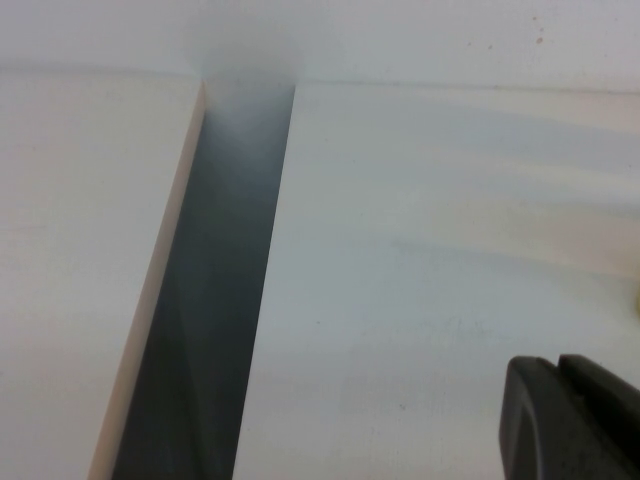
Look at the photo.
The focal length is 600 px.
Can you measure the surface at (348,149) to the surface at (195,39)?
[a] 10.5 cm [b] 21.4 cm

b

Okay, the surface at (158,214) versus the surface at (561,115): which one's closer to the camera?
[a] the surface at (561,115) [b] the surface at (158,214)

b

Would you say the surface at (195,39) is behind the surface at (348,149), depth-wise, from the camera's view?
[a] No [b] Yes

b

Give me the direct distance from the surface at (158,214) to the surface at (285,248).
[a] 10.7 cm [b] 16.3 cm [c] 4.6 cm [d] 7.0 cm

a

